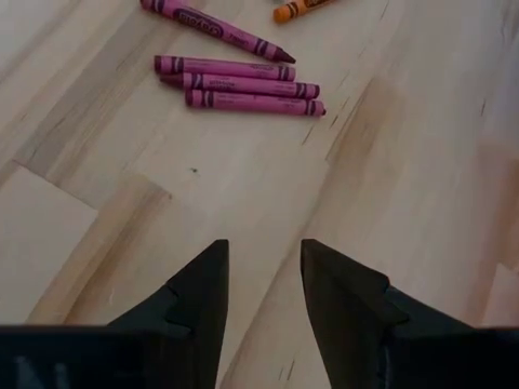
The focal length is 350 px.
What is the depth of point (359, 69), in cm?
22.7
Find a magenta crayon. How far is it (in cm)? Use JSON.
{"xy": [170, 65], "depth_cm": 18.3}
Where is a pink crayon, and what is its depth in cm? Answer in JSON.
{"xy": [201, 98], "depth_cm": 18.5}
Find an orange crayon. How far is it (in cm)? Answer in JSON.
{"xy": [283, 16], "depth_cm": 21.0}
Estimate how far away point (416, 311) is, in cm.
6.3
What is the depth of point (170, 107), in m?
0.185
